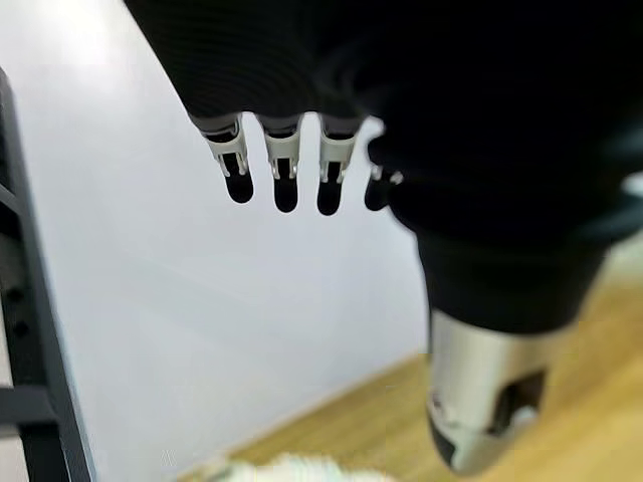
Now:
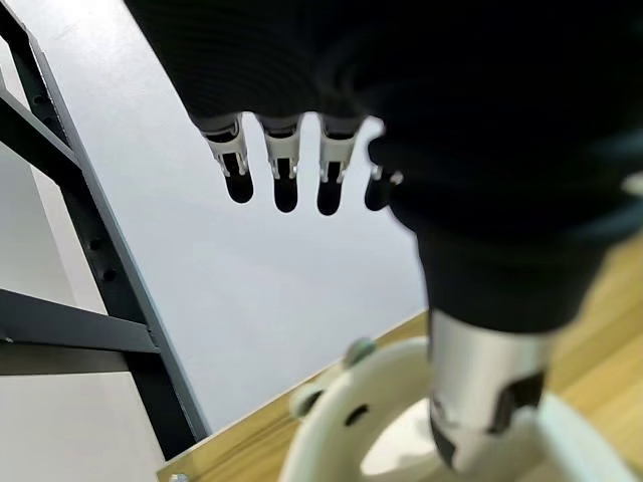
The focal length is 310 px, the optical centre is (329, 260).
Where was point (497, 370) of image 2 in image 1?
on the gripper
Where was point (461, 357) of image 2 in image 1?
on the gripper
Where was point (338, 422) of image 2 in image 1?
out of view
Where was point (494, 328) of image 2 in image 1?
on the gripper
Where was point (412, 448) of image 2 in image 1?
out of view
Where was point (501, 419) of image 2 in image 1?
on the gripper
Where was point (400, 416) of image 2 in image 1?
out of view
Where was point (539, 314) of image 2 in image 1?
on the gripper
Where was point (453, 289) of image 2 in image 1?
on the gripper
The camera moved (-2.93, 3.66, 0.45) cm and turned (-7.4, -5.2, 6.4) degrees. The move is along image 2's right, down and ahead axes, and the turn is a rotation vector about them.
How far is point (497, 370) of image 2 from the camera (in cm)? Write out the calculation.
Same point in image 1: it moves with the camera, so can't triangulate
Estimated depth ≈ 7.2 cm
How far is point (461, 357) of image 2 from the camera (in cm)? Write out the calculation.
Same point in image 1: it moves with the camera, so can't triangulate
Estimated depth ≈ 7.4 cm
